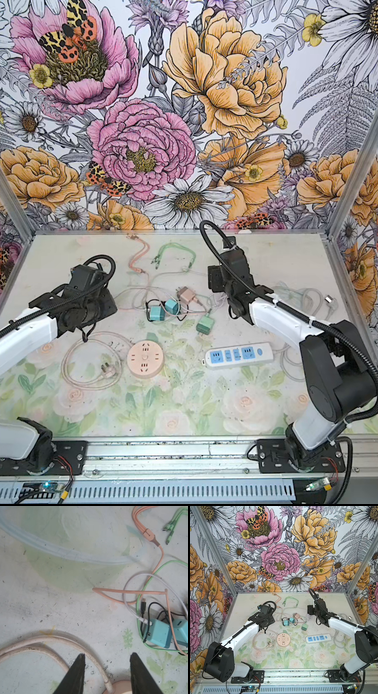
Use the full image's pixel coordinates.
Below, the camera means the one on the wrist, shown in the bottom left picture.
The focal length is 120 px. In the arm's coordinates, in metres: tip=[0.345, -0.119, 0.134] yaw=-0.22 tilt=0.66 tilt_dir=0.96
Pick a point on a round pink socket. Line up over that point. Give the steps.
Round pink socket: at (117, 692)
Where the gripper would land: (87, 633)
Offset right in the image: about 0.048 m
Offset up in the image: about -0.086 m
Image right, in the arm's axes = (cos(yaw), sin(yaw)) = (cos(-0.22), sin(-0.22)) = (0.976, -0.218)
Image up, in the arm's axes = (-sin(yaw), cos(yaw)) = (0.218, 0.976)
Move = offset right * image right + offset up * image up = 0.048 * (0.976, -0.218) + (-0.086) * (0.218, 0.976) = (0.028, -0.094) m
Target = tip + move = (0.345, -0.119) + (0.028, -0.094) = (0.373, -0.213) m
Length of the move = sqrt(0.028^2 + (-0.094)^2) = 0.098 m
Already lined up (within 0.02 m)? 0.098 >= 0.02, so no
